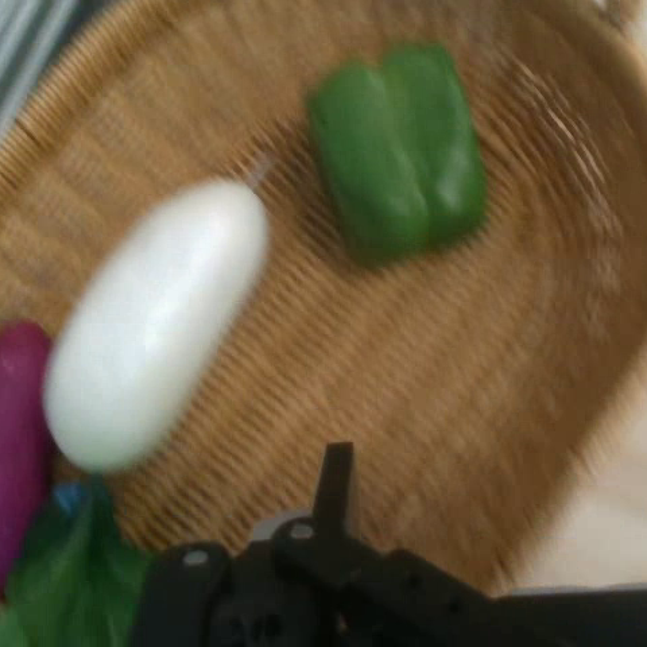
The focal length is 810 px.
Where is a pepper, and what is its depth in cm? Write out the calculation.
Pixel: (392, 131)
Opposite edges: (374, 67), (428, 247)
Span in the image = √((428 − 374)² + (247 − 67)²) = 188 px
True span ≈ 7.4 cm
Depth = focal length × true span ÷ span in the image = 810 × 7.4 ÷ 188 = 31.9 cm
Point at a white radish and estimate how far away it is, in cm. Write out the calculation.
Pixel: (138, 343)
Opposite edges: (71, 460), (230, 182)
Span in the image = √((230 − 71)² + (460 − 182)²) = 320 px
True span ≈ 12.6 cm
Depth = focal length × true span ÷ span in the image = 810 × 12.6 ÷ 320 = 31.9 cm
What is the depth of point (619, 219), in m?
0.324
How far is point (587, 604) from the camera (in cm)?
10.7
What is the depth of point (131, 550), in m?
0.326
